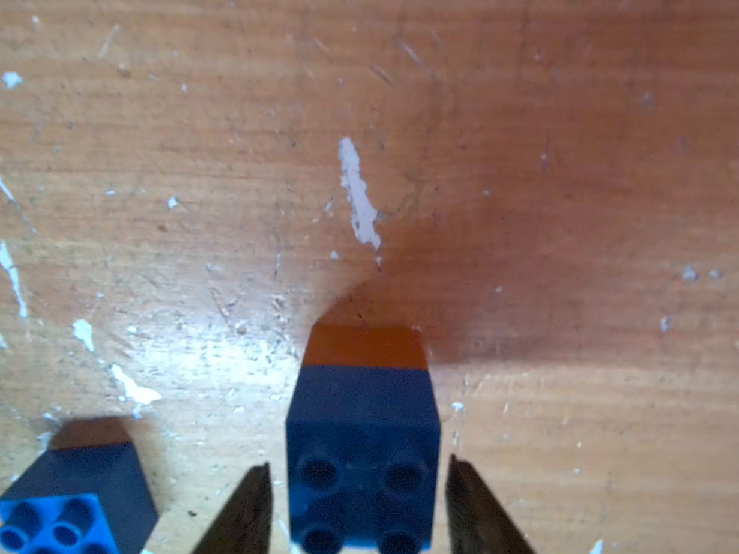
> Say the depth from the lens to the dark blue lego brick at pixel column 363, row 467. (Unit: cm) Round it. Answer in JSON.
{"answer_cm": 8}
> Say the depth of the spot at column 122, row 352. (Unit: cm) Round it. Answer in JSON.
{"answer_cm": 12}
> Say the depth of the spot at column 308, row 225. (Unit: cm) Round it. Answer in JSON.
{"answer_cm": 11}
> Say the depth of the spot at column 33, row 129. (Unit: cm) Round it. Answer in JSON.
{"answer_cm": 10}
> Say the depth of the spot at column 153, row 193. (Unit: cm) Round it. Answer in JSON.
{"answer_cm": 11}
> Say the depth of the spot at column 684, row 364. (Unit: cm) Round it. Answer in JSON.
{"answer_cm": 12}
